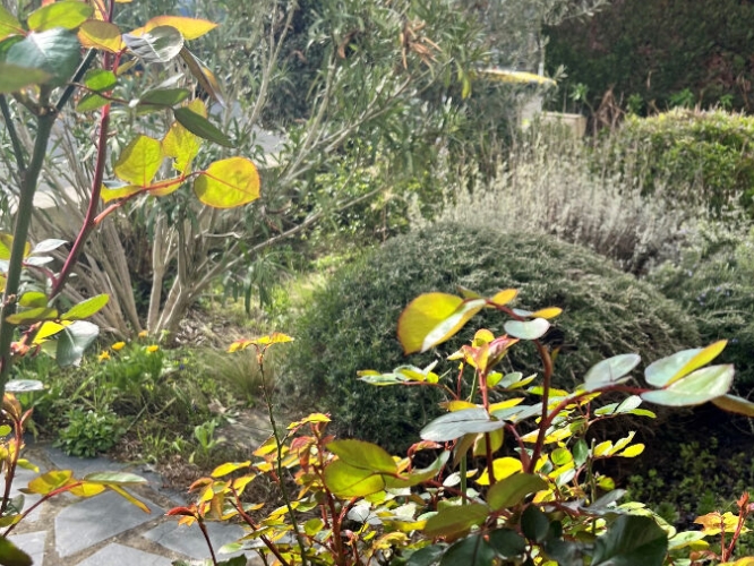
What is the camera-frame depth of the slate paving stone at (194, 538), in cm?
289.8
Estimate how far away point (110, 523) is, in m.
2.99
